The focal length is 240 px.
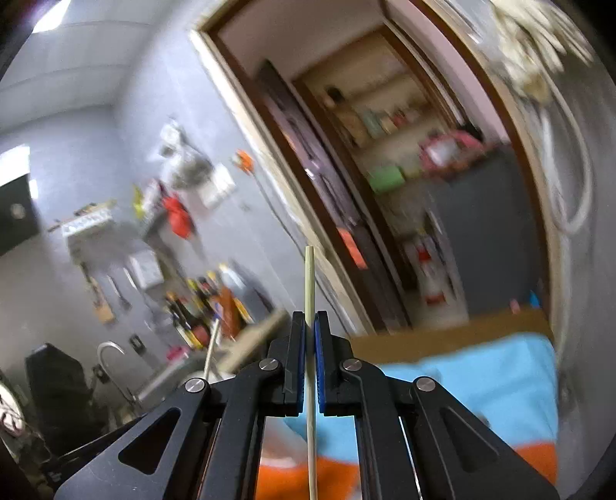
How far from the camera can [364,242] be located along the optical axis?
1339mm

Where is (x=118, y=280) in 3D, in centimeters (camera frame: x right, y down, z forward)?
(-83.7, 10.6, 81.0)

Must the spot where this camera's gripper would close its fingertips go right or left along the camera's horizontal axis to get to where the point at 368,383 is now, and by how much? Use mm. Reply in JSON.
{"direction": "right", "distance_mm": 19}

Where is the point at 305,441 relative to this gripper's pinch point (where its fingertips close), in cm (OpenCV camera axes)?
(-0.1, 22.1, 12.6)

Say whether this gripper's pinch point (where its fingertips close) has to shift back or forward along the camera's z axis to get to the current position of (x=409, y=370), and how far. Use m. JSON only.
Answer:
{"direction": "forward", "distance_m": 0.148}

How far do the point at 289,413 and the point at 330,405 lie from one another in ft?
0.05

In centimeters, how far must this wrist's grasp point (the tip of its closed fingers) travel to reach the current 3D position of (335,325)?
68.8

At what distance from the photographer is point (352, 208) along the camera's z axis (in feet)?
4.28

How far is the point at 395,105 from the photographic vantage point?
4.788 feet

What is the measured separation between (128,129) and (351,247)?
1506mm

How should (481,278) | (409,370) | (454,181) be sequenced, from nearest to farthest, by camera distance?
(409,370), (454,181), (481,278)

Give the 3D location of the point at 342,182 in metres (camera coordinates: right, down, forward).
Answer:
(0.203, -0.413, 1.273)

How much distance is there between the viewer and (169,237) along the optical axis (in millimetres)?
1012

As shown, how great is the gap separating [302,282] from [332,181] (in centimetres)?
75.6

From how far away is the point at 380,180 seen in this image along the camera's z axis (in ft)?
5.23

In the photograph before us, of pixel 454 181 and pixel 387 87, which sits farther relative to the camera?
pixel 387 87

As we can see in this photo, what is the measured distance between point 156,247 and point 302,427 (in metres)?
1.08

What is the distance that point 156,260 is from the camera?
93.7 cm

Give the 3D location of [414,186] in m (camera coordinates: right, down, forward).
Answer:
(0.831, -0.535, 1.612)

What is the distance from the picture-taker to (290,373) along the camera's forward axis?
0.07m

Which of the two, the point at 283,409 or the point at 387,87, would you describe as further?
the point at 387,87

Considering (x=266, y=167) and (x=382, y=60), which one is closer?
(x=266, y=167)

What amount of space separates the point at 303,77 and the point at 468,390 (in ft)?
6.93

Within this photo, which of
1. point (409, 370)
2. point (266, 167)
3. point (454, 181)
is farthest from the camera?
point (454, 181)

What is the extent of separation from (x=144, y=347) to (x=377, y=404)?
42.72 inches

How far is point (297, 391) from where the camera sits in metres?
0.07

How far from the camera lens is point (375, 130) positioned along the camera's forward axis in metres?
1.58
